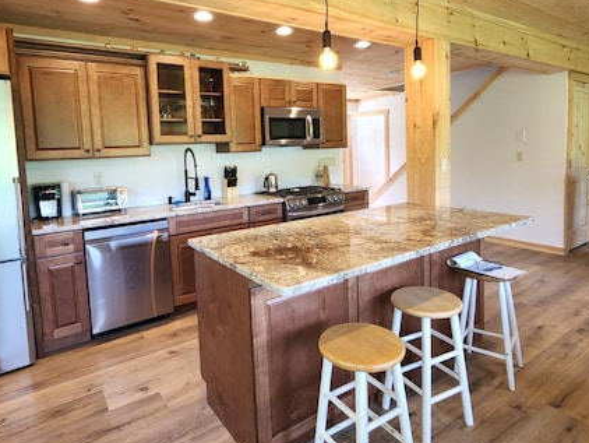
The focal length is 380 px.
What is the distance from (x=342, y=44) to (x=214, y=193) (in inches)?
77.4

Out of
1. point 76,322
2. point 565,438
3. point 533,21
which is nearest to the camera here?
point 565,438

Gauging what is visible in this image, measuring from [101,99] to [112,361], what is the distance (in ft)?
6.47

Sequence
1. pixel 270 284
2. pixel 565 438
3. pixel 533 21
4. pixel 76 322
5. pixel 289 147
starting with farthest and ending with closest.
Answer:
pixel 289 147 → pixel 533 21 → pixel 76 322 → pixel 565 438 → pixel 270 284

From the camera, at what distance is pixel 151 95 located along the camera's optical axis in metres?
3.13

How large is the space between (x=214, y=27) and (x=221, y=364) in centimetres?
253

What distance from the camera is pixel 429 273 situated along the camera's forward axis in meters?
2.27

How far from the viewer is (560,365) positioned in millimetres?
2477

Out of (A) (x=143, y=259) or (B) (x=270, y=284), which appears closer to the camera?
(B) (x=270, y=284)

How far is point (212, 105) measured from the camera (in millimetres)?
3585

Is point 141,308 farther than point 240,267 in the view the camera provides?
Yes

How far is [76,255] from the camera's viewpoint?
2.66 m

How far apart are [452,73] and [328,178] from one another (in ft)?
8.30

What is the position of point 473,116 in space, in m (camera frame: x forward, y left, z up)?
(5.25, -2.50, 1.50)

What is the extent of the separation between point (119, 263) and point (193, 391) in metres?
1.13

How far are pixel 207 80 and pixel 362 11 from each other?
70.1 inches

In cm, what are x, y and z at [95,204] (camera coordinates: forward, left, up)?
(302, 163, 15)

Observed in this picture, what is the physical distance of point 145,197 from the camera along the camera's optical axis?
3507mm

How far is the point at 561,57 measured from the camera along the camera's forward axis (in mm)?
4043

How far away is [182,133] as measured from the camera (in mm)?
3383

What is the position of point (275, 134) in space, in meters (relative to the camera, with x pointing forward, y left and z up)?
(3.88, 0.21, 0.93)

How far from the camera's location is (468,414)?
77.4 inches

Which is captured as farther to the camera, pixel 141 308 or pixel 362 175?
pixel 362 175
